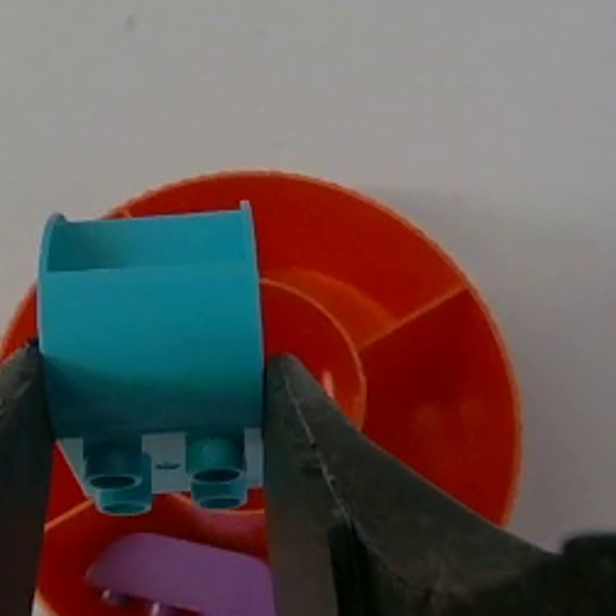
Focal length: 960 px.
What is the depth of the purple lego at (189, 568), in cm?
26.4
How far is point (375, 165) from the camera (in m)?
0.39
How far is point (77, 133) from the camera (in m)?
0.40
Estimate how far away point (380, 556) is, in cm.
7.1
